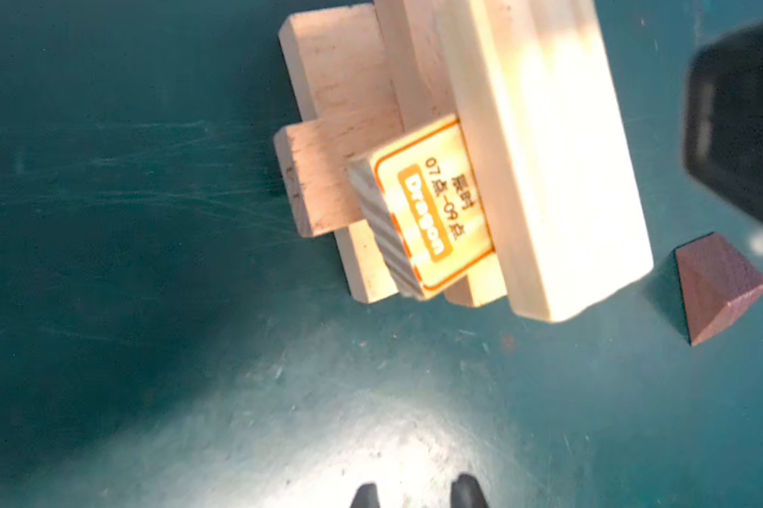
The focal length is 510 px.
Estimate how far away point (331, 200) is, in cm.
11.8
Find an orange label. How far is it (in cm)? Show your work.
Location: (411, 177)
Edge pixels: (406, 168), (444, 258)
Span in pixels = sqrt((444 - 406)^2 + (258 - 168)^2) = 98 px
Physical span: about 1.8 cm
Depth = focal length * physical span / span in pixels = 510 * 1.8 / 98 = 9.4 cm
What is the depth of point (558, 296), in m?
0.10
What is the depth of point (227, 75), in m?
0.14
